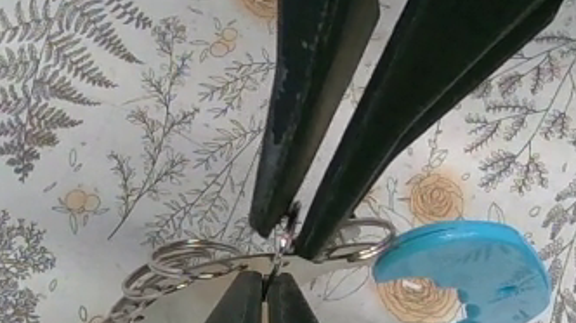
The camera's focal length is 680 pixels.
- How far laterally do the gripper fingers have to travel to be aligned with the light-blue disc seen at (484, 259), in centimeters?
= 6 to the right
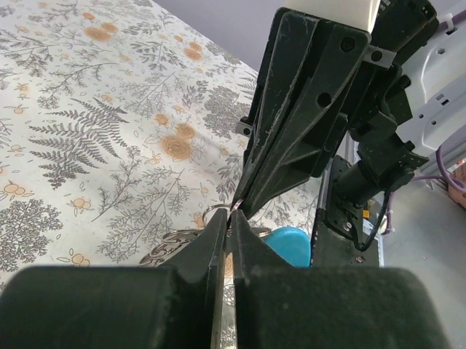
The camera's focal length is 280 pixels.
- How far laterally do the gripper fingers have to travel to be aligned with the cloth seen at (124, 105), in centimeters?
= 15 to the left
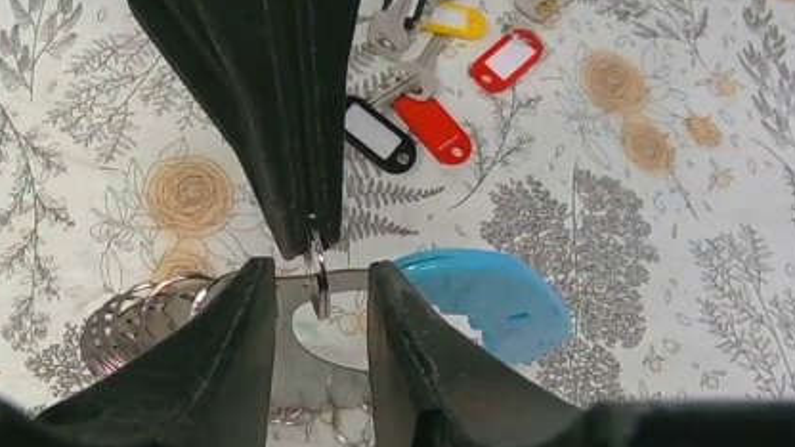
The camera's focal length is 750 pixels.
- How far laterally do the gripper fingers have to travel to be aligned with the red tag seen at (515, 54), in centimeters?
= 10 to the right
